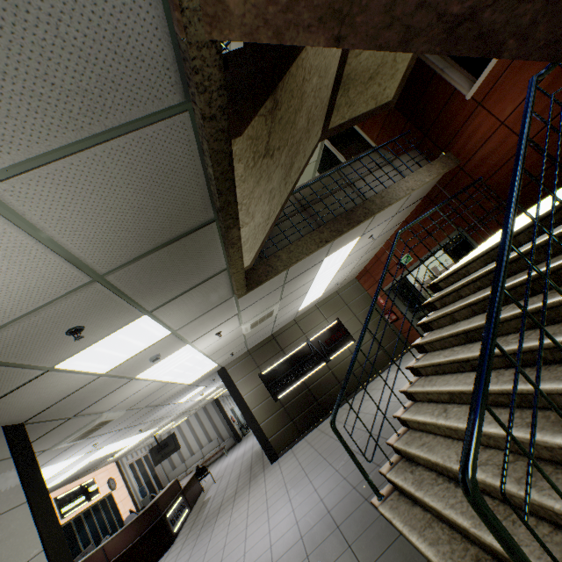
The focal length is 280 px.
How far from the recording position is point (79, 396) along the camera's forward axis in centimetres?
379

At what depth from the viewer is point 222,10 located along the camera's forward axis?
105cm

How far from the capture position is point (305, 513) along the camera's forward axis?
179 inches

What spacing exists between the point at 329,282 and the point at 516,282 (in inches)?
229

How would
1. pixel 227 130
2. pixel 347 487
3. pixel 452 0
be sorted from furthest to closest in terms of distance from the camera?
pixel 347 487, pixel 227 130, pixel 452 0

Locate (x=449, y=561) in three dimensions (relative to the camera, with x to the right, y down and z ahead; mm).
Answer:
(1251, 2087, 2090)

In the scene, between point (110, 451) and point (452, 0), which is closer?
point (452, 0)

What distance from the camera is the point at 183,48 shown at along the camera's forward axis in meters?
1.16

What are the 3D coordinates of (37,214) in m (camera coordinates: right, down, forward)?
(-1.22, -0.33, 1.41)

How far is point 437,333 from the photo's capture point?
3.67 metres

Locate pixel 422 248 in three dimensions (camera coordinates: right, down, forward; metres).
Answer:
(3.73, -0.84, 7.39)

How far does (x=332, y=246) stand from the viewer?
5.23 m

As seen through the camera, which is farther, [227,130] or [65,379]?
[65,379]

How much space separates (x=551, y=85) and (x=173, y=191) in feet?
17.5

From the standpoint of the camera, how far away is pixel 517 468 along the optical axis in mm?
1954

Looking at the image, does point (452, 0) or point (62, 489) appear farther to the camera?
point (62, 489)

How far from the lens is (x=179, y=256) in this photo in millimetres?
2475

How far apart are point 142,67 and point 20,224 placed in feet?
3.21

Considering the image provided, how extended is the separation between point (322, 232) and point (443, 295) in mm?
1981

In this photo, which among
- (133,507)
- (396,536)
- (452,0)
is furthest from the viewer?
(133,507)

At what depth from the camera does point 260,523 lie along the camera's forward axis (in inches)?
209

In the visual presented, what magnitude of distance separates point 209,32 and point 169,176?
0.79 m

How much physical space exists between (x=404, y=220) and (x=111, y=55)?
7.49m
